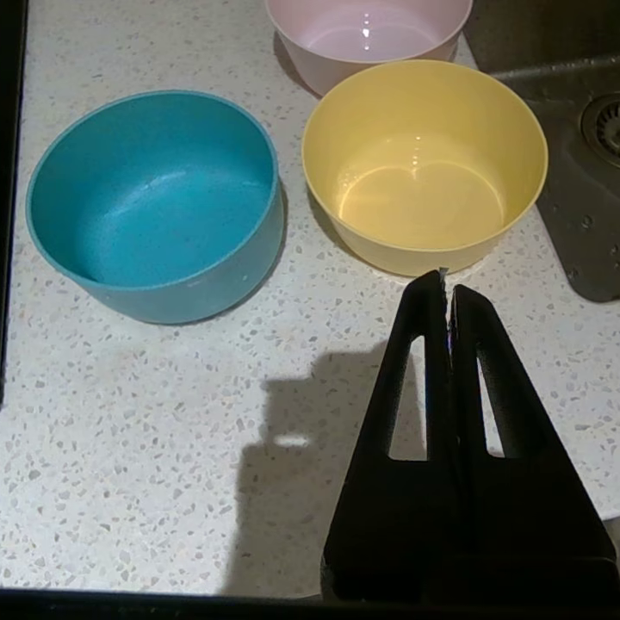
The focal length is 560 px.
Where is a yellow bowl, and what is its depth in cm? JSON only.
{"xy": [423, 140], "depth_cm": 33.6}
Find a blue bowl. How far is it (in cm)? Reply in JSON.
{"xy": [155, 205], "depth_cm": 31.3}
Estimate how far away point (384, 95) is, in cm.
32.4
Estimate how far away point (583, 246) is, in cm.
31.5
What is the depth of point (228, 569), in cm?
24.2
